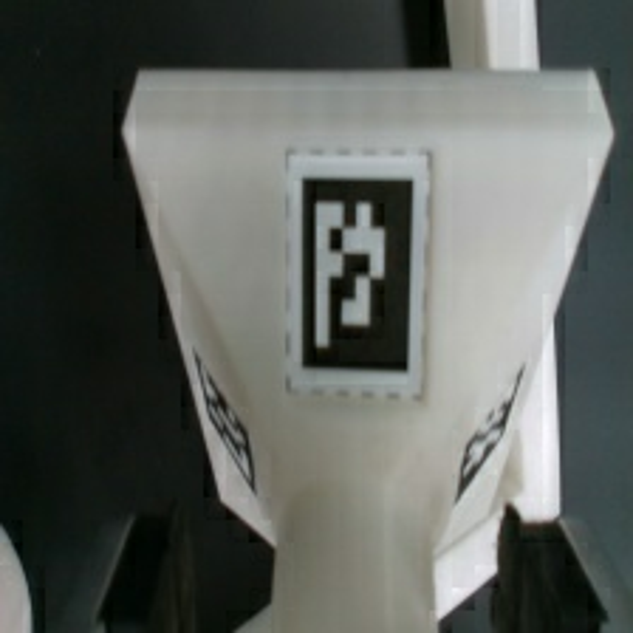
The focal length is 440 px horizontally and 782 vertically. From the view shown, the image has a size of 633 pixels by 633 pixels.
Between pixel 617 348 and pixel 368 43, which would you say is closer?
pixel 368 43

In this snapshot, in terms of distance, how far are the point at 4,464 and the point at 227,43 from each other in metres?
0.133

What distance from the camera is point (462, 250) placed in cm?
6.7

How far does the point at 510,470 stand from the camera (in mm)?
215

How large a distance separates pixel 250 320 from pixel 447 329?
0.101ft

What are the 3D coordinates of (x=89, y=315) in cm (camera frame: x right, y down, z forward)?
(-9.3, 0.1, 18.0)

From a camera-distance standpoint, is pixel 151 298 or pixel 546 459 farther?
pixel 546 459

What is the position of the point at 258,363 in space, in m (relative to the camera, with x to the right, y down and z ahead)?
(-0.010, 0.005, 0.072)

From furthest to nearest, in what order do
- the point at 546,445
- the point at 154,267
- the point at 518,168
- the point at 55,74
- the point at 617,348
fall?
the point at 617,348 > the point at 546,445 > the point at 154,267 > the point at 55,74 > the point at 518,168

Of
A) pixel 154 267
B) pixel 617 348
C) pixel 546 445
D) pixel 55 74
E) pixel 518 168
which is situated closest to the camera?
pixel 518 168

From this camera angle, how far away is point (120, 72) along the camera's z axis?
6.53 inches

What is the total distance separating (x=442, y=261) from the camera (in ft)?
0.220

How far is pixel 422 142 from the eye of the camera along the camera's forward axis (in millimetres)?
64

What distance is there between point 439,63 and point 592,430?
16.0cm

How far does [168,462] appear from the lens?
0.201 meters

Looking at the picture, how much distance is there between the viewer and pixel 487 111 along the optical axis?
65 mm

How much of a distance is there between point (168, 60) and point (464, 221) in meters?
0.138

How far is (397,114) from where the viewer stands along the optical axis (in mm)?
65

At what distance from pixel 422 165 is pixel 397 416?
0.023 m

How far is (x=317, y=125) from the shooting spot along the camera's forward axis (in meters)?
0.065

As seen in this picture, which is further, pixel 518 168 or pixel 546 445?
pixel 546 445

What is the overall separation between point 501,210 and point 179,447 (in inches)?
6.62

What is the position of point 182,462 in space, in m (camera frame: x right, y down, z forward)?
(-0.063, 0.038, 0.202)
